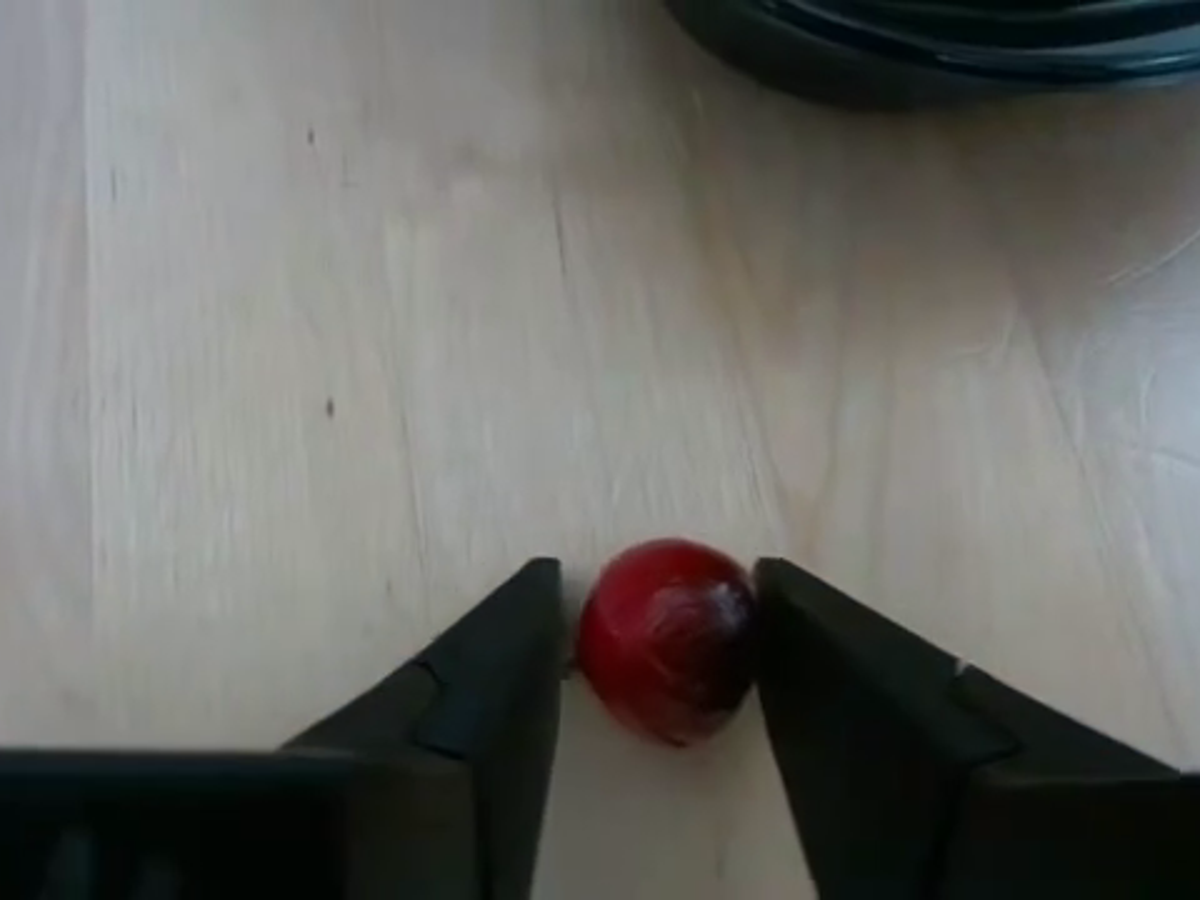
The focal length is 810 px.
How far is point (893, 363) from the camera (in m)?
0.128
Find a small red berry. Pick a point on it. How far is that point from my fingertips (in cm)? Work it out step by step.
Where the fingertips would meet: at (642, 600), depth ≈ 11.0 cm
Small red berry: at (668, 613), depth ≈ 9.8 cm
Forward = object depth − fingertip depth = 9.8 − 11.0 = -1.2 cm
Right of the fingertips ≈ 0.2 cm
Down from the fingertips ≈ 0.0 cm
Total distance = √(forward² + right² + down²) = √((-1.2)² + 0.2² + 0.0²) = 1.2 cm
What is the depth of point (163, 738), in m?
0.113
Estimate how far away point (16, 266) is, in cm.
13.3
